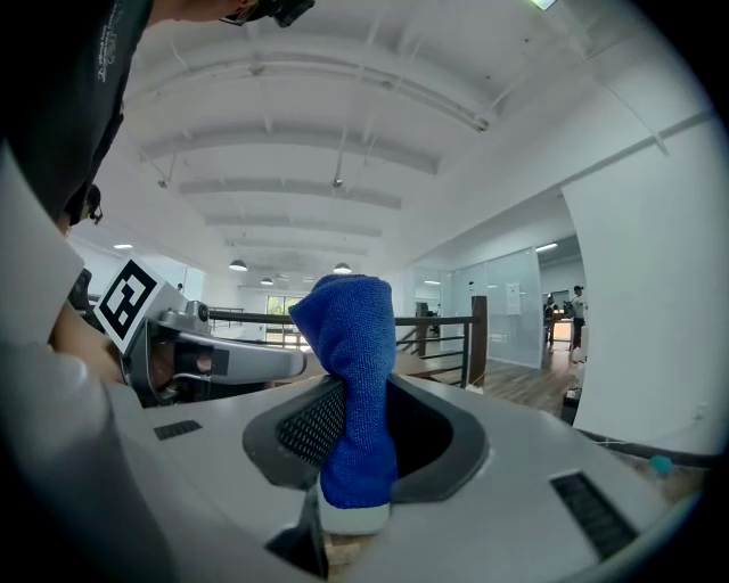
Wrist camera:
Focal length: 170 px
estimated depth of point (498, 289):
333cm
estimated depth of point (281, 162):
259cm
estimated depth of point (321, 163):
272cm
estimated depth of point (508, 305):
306cm
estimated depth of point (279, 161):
255cm
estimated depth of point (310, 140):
203cm
